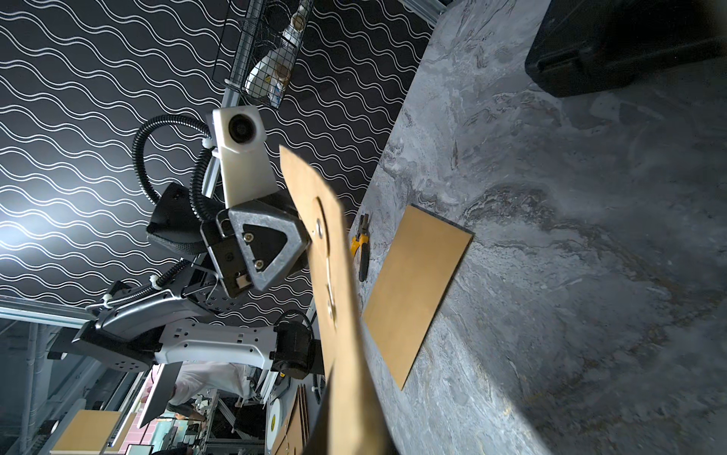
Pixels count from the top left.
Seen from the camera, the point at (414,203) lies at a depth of 487 mm.
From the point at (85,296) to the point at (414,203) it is 859 mm.
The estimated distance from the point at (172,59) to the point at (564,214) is 752 mm.
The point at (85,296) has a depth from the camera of 661 mm.
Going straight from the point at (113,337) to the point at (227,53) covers 561 mm.
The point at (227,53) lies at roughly 580 mm from the camera.
